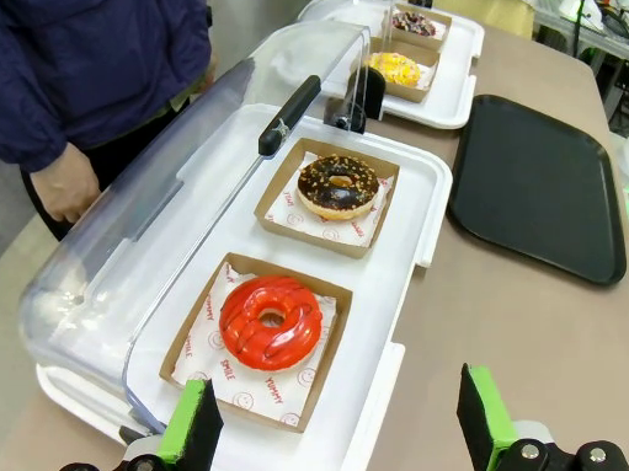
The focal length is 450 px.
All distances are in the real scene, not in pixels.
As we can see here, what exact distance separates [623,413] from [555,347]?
0.114 metres

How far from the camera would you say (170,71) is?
0.635 m

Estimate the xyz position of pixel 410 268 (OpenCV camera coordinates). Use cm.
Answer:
(9.9, 3.4, 45.4)

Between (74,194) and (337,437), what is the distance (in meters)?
0.468

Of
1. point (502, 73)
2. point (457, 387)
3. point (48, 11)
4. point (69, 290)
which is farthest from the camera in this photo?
point (502, 73)

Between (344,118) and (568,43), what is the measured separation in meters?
1.703

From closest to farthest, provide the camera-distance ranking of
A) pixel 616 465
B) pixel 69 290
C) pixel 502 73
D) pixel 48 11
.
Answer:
1. pixel 616 465
2. pixel 69 290
3. pixel 48 11
4. pixel 502 73

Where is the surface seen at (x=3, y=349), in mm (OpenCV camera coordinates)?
(-1029, 372, 1190)

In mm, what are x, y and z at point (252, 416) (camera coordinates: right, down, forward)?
(-50, 148, 343)

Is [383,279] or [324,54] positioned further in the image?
[383,279]

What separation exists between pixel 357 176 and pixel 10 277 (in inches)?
57.47

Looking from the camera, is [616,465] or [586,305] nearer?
[616,465]

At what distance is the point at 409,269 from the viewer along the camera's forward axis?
1.497 ft

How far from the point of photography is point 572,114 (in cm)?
72.7

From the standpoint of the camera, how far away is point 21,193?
1.640m

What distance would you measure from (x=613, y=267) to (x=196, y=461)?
0.585 metres

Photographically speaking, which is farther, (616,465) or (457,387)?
(457,387)

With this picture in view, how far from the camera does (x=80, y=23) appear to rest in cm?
46.4

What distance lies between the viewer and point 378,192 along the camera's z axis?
0.507 metres

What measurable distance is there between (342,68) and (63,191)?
0.405m

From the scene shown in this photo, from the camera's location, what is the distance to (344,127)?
562 mm

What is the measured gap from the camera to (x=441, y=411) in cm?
37.7

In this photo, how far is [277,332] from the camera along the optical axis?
37.2 cm
